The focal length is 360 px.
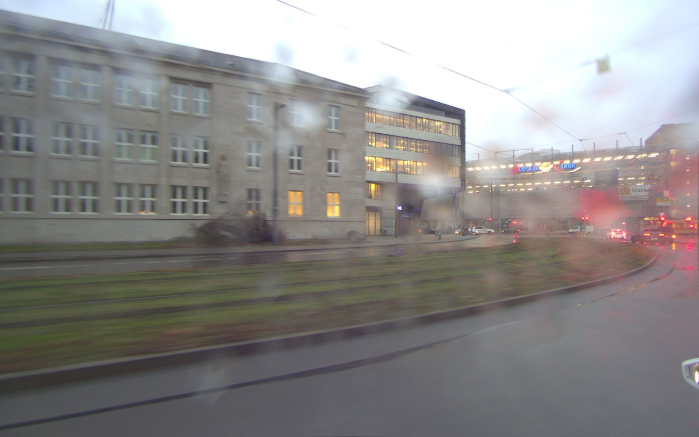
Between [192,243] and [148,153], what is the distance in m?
8.40

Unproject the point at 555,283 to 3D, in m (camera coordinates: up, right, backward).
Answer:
(-1.39, 4.75, -8.37)

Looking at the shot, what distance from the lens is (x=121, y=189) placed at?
1119 inches

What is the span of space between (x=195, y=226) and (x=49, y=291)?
1551 centimetres

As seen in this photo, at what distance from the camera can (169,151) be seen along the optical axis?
81.7ft

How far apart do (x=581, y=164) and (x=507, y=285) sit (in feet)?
105

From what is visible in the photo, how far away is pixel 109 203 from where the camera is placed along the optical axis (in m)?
23.4

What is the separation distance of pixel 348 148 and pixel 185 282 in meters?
23.9

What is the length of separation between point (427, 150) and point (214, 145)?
42.7 m

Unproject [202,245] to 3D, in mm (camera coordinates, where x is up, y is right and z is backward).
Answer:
(-1345, -8676, -20858)

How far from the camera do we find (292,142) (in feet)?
94.1

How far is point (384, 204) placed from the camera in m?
59.6

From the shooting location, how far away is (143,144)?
24.4 m

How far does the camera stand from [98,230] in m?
22.8

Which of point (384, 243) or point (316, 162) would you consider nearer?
point (384, 243)

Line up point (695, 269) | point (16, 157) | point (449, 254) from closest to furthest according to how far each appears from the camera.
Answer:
1. point (449, 254)
2. point (16, 157)
3. point (695, 269)

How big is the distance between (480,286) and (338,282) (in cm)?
313

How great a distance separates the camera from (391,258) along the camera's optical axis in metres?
14.6

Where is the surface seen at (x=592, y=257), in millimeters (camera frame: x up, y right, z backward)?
(-1485, 10328, -15416)

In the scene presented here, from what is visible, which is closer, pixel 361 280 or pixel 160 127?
pixel 361 280

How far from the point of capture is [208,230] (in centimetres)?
2148

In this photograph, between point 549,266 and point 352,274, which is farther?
point 549,266

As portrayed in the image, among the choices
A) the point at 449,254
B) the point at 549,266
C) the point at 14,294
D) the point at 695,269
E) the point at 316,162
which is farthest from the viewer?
the point at 695,269
